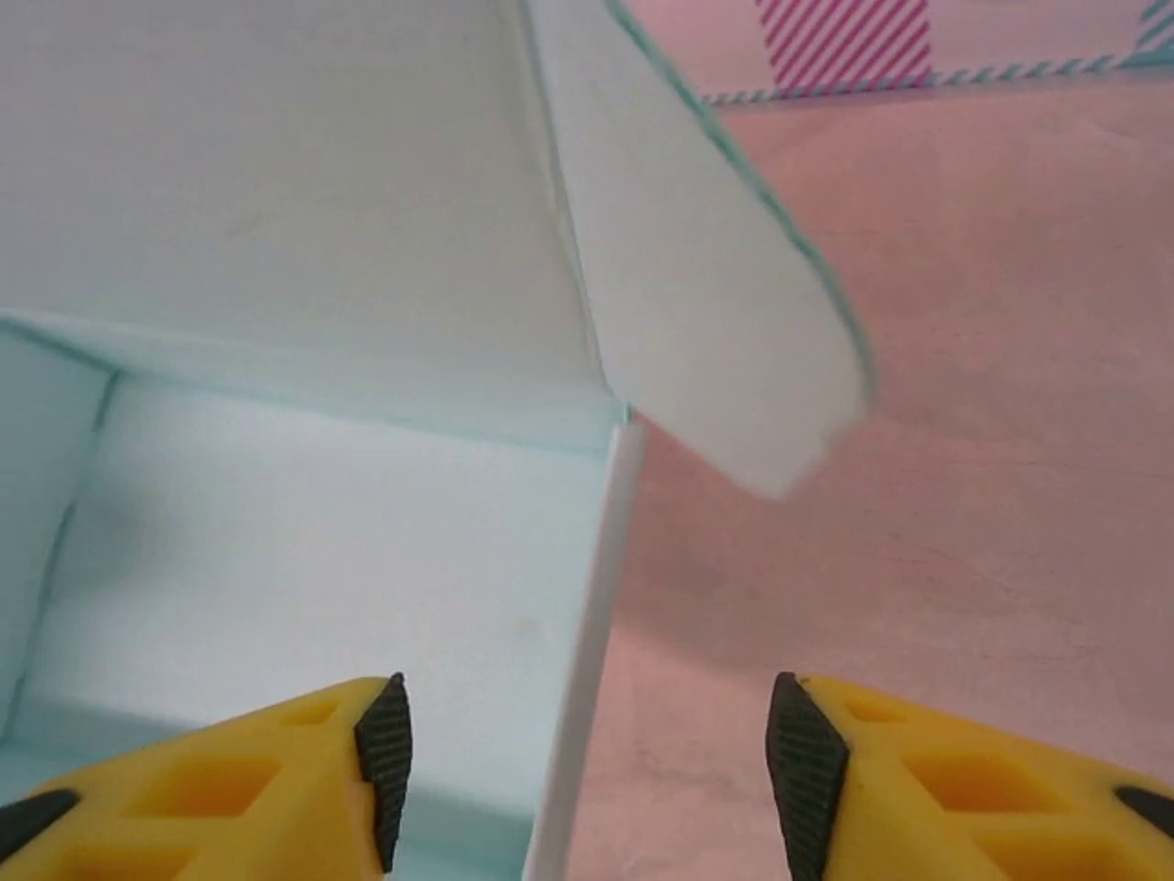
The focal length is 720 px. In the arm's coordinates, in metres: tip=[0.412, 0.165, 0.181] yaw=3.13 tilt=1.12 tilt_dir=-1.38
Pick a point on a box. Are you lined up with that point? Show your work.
Box: at (320, 522)
Where the gripper would land if it went straight down: (808, 851)
Offset right in the picture ≈ -0.086 m
Offset up in the picture ≈ 0.064 m
Picture right, in the arm's axes = (cos(yaw), sin(yaw)) = (cos(3.13), sin(3.13)) = (-1.000, 0.012)
Picture up, in the arm's axes = (-sin(yaw), cos(yaw)) = (-0.012, -1.000)
Move = offset right * picture right + offset up * picture up = -0.086 * (-1.000, 0.012) + 0.064 * (-0.012, -1.000) = (0.085, -0.065) m
Goal = tip + move = (0.412, 0.165) + (0.085, -0.065) = (0.497, 0.100) m
Distance to move = sqrt(0.085^2 + (-0.065)^2) = 0.107 m
Lined up (within 0.02 m)? 0.107 >= 0.02, so no
